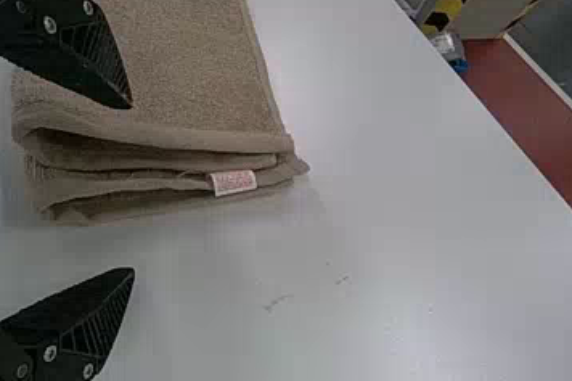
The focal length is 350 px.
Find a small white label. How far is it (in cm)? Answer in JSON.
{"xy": [233, 182], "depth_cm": 22.3}
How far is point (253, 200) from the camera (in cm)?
23.9
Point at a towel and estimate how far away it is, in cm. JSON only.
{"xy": [187, 74], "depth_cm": 27.3}
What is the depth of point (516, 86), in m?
2.21
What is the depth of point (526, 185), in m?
0.34
